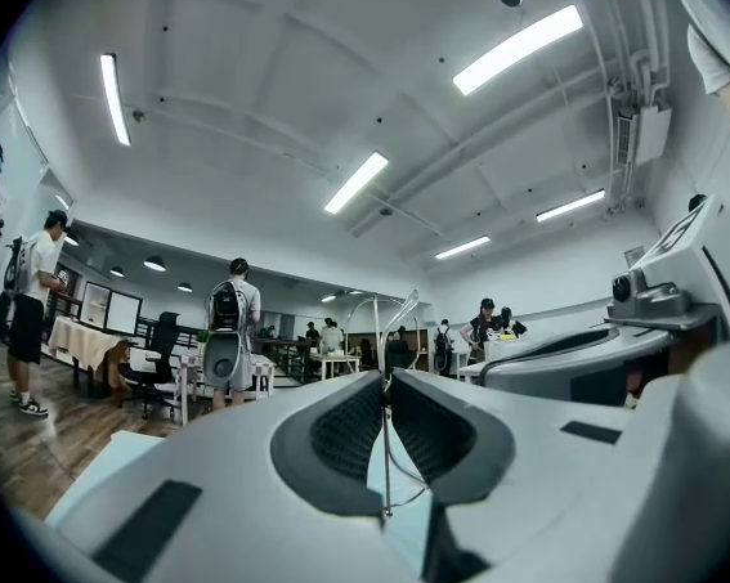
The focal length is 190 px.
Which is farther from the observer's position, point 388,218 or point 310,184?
point 388,218

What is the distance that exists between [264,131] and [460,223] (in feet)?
12.960

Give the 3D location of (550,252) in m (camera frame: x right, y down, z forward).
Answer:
(3.957, -0.772, 3.055)

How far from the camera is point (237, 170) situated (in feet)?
9.129

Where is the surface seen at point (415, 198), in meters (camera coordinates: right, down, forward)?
(0.838, -1.575, 2.997)

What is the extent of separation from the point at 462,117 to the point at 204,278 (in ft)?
21.072

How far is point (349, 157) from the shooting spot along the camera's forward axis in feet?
8.494

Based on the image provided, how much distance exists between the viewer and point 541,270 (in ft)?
10.552

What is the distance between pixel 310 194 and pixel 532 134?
12.412 ft

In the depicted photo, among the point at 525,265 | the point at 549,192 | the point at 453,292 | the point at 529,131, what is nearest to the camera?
the point at 529,131

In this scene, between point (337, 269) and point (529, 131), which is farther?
point (337, 269)

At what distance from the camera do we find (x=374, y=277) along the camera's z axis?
4508 mm

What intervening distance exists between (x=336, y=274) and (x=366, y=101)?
9.883 feet

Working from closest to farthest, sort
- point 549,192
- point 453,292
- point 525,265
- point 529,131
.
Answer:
point 529,131 < point 549,192 < point 525,265 < point 453,292

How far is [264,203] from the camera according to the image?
3249 mm

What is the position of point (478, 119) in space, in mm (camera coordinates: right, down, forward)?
(1388, -2166, 1654)

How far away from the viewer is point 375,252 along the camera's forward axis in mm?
4645

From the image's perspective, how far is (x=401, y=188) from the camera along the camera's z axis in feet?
9.434

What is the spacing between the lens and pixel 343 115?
1.943 meters

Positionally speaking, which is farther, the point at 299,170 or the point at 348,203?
the point at 348,203

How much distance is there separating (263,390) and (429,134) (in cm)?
444.2

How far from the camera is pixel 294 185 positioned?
3.209 m

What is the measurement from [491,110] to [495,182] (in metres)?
1.257
